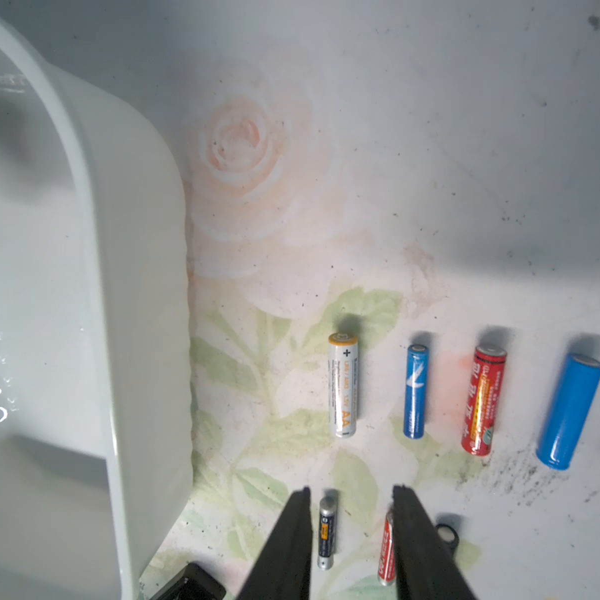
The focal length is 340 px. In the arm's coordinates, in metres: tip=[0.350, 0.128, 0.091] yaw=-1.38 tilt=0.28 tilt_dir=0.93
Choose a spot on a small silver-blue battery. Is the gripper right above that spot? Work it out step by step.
Small silver-blue battery: at (417, 359)
Spot straight below the gripper: (374, 374)
Offset right in the image ≈ 0.020 m
Offset up in the image ≈ 0.012 m
Image right, in the arm's axes = (cos(yaw), sin(yaw)) = (cos(-1.38), sin(-1.38)) = (0.190, -0.982)
Image up, in the arm's axes = (-sin(yaw), cos(yaw)) = (0.982, 0.190)
Move = offset right × image right + offset up × image up = 0.020 × (0.190, -0.982) + 0.012 × (0.982, 0.190) = (0.016, -0.017) m
Target = tip + move = (0.350, 0.128) + (0.016, -0.017) = (0.366, 0.111) m
Length of the move = √(0.016² + (-0.017)²) = 0.023 m
Lined up (within 0.02 m)? 0.023 ≥ 0.02, so no
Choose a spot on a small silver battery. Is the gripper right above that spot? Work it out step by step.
Small silver battery: at (344, 344)
Spot straight below the gripper: (374, 374)
Offset right in the image ≈ -0.014 m
Offset up in the image ≈ 0.018 m
Image right, in the arm's axes = (cos(yaw), sin(yaw)) = (cos(-1.38), sin(-1.38)) = (0.190, -0.982)
Image up, in the arm's axes = (-sin(yaw), cos(yaw)) = (0.982, 0.190)
Move = offset right × image right + offset up × image up = -0.014 × (0.190, -0.982) + 0.018 × (0.982, 0.190) = (0.015, 0.017) m
Target = tip + move = (0.350, 0.128) + (0.015, 0.017) = (0.365, 0.145) m
Length of the move = √(0.015² + 0.017²) = 0.023 m
Lined up (within 0.02 m)? 0.023 ≥ 0.02, so no
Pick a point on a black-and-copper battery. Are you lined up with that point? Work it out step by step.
Black-and-copper battery: at (327, 505)
Spot straight below the gripper: (374, 374)
Offset right in the image ≈ -0.024 m
Offset up in the image ≈ -0.078 m
Image right, in the arm's axes = (cos(yaw), sin(yaw)) = (cos(-1.38), sin(-1.38)) = (0.190, -0.982)
Image up, in the arm's axes = (-sin(yaw), cos(yaw)) = (0.982, 0.190)
Move = offset right × image right + offset up × image up = -0.024 × (0.190, -0.982) + (-0.078) × (0.982, 0.190) = (-0.081, 0.009) m
Target = tip + move = (0.350, 0.128) + (-0.081, 0.009) = (0.269, 0.137) m
Length of the move = √((-0.081)² + 0.009²) = 0.081 m
Lined up (within 0.02 m)? 0.081 ≥ 0.02, so no
